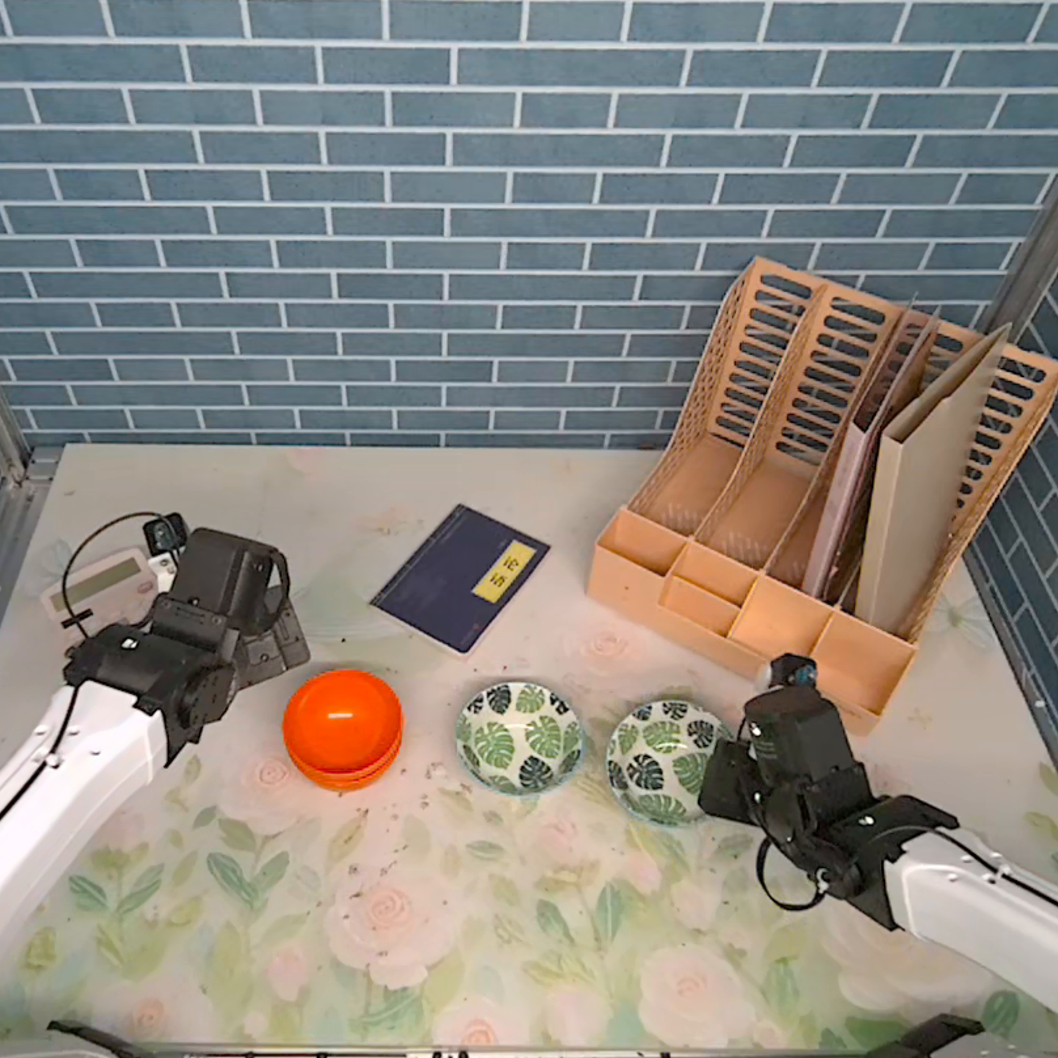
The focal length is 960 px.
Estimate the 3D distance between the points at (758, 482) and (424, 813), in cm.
60.5
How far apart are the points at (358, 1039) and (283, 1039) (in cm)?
6.2
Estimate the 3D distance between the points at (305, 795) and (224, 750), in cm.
9.8
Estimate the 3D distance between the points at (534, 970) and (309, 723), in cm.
29.6
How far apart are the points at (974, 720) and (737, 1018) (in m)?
0.41
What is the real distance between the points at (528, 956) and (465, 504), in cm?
52.8
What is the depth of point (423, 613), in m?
1.07
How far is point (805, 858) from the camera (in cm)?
66.7
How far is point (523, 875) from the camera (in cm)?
89.2
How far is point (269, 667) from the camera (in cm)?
76.1
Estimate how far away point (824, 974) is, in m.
0.84
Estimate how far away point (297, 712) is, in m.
0.92
